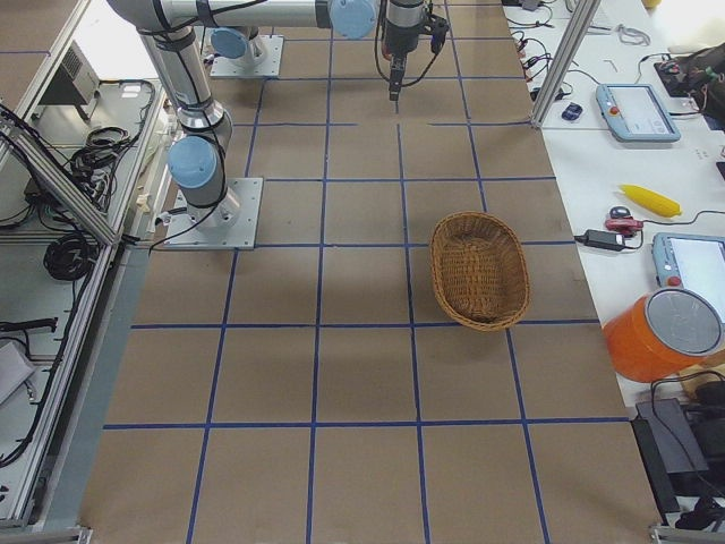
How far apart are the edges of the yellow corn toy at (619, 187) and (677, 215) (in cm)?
18.3
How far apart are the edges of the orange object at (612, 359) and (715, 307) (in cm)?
24.1
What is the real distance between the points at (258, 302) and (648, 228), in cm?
119.9
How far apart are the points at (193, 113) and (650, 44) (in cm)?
189.0
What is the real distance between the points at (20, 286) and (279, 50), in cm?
154.1
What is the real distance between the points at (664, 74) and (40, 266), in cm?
277.9
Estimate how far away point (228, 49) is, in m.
1.358
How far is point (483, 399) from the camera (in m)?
0.972
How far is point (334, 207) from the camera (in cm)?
125.2
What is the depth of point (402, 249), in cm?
117.4
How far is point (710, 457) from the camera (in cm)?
89.3
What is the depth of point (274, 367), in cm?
101.5
